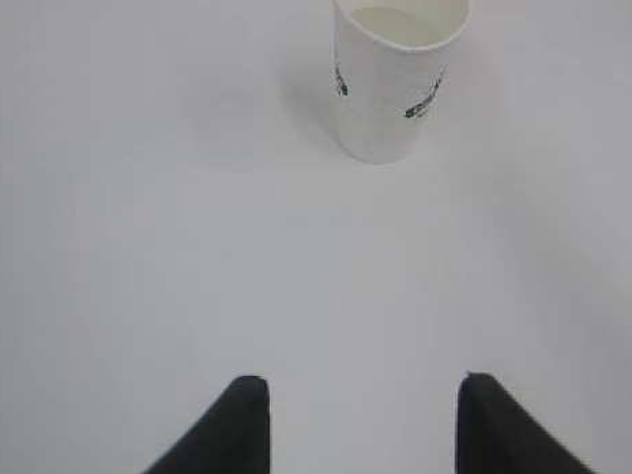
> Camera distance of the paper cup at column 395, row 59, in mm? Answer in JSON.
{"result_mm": 389}
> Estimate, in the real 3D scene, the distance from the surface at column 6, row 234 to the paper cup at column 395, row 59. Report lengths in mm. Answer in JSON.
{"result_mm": 262}
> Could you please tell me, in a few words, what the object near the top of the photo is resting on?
A plain, pale surface
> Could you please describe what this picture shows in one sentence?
A paper cup with a dark green pattern stands on a plain, pale surface, with two black gripper fingers visible at the bottom edge.
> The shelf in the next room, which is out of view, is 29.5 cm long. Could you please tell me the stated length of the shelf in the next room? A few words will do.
29.5 cm
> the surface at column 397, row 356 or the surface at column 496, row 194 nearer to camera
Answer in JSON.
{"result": "surface at column 397, row 356"}
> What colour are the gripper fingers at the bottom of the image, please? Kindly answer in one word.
Black
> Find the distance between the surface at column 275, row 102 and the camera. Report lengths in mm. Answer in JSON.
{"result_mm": 505}
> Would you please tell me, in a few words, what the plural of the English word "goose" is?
Geese
